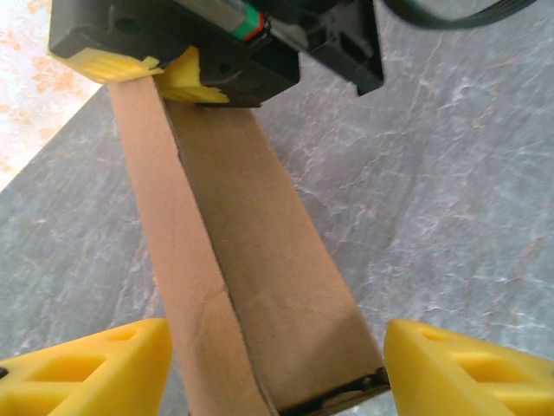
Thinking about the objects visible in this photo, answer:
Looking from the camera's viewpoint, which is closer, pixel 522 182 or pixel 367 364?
pixel 367 364

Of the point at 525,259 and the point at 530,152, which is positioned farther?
the point at 530,152

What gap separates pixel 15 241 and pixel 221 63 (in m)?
0.431

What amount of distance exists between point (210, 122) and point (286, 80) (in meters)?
0.048

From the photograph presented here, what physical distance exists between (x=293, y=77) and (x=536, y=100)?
24.9 centimetres

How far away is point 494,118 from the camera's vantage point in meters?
0.261

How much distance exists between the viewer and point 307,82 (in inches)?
13.19

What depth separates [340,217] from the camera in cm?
27.7

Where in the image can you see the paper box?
(260, 260)

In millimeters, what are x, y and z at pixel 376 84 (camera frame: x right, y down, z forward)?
(34, -41, 112)

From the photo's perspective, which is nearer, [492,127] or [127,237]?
[492,127]

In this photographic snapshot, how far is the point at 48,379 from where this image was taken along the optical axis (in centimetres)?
6.6

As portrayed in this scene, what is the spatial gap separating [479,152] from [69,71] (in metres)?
0.481

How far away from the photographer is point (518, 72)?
0.267m

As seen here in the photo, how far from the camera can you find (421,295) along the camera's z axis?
0.237 m

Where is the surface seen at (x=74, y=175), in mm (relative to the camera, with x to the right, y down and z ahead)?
(-241, -40, 409)

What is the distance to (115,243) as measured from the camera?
0.350 m

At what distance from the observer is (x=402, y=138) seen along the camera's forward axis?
0.924ft
